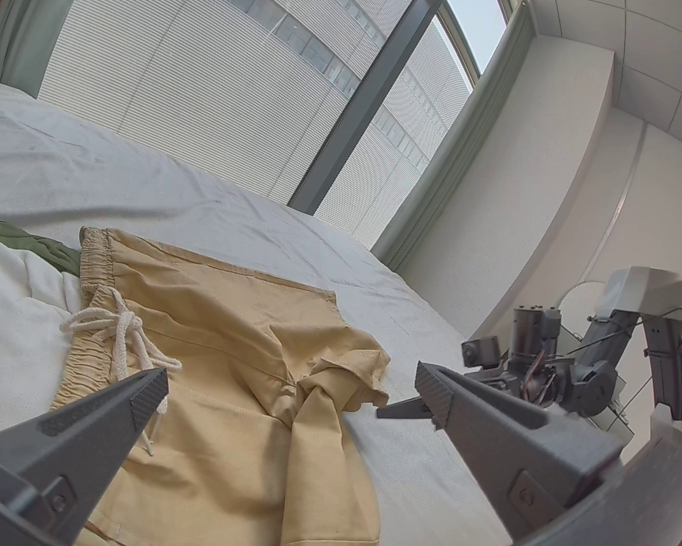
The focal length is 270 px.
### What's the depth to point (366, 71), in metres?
Point (366, 71) sits about 1.273 m away.

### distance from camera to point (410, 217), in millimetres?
About 1857 mm from the camera.

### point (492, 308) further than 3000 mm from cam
No.

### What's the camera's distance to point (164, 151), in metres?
0.893 m from the camera.

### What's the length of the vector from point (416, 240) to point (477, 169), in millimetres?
About 769 mm.

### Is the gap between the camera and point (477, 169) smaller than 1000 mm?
No.

